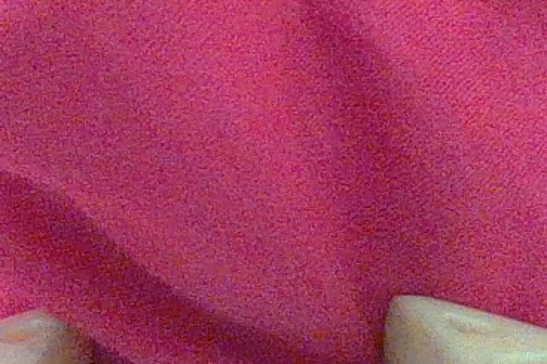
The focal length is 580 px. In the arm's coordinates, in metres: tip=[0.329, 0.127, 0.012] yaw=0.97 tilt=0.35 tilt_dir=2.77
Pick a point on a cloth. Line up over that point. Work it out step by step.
Cloth: pixel (207, 54)
Going straight down, the gripper lands at: (243, 327)
Gap right in the image ≈ -0.004 m
Gap up in the image ≈ 0.045 m
Image right, in the arm's axes = (cos(yaw), sin(yaw)) = (cos(0.97), sin(0.97)) = (0.565, 0.825)
Image up, in the arm's axes = (-sin(yaw), cos(yaw)) = (-0.825, 0.565)
Move = gap right · image right + gap up · image up = -0.004 · (0.565, 0.825) + 0.045 · (-0.825, 0.565) = (-0.039, 0.022) m
Target = tip + move = (0.329, 0.127) + (-0.039, 0.022) = (0.290, 0.149) m
Distance to move = √((-0.039)² + 0.022²) = 0.045 m
Lined up before moving (within 0.02 m)? 0.045 ≥ 0.02, so no
